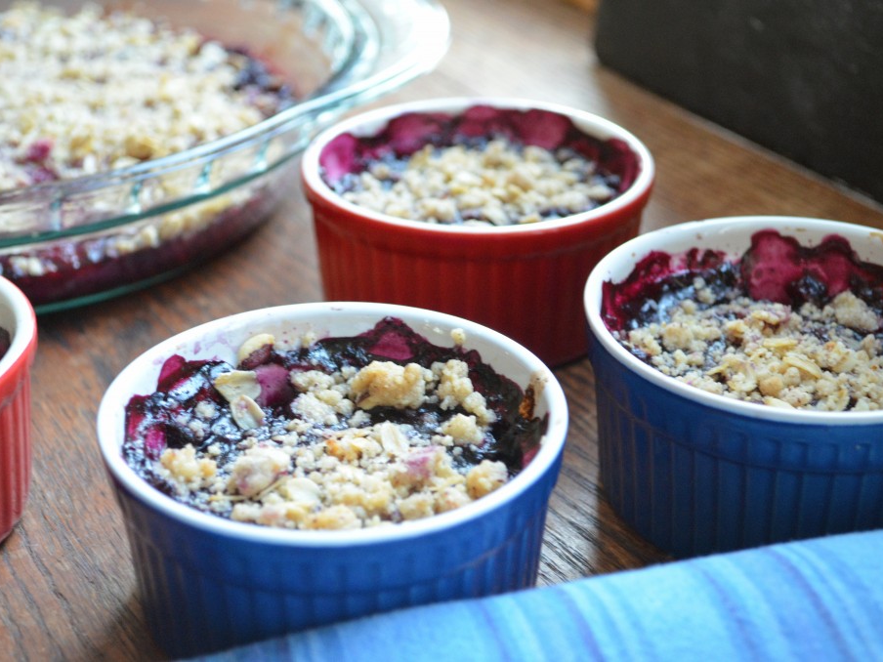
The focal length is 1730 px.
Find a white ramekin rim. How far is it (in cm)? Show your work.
Position in the image: (325, 538)
Edge pixels: (98, 434), (566, 422)
Size in pixels = sqrt((566 - 98)^2 + (434 - 422)^2) = 468 px
Real size: about 9.2 cm
Distance from the camera = focal length * real size / size in pixels = 1730 * 9.2 / 468 = 34.0 cm
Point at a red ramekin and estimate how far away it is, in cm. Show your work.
Position in the image: (470, 254)
Edge pixels: (314, 215), (638, 233)
Size in pixels = sqrt((638 - 314)^2 + (233 - 215)^2) = 324 px
Real size: about 8.2 cm
Distance from the camera = focal length * real size / size in pixels = 1730 * 8.2 / 324 = 43.8 cm
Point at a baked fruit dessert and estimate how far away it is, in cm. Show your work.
Position in the image: (333, 429)
Edge pixels: (126, 438), (543, 423)
Size in pixels = sqrt((543 - 126)^2 + (438 - 423)^2) = 417 px
Real size: about 8.8 cm
Distance from the camera = focal length * real size / size in pixels = 1730 * 8.8 / 417 = 36.5 cm
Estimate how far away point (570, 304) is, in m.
0.442
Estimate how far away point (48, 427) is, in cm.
42.8
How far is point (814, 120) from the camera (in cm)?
51.8
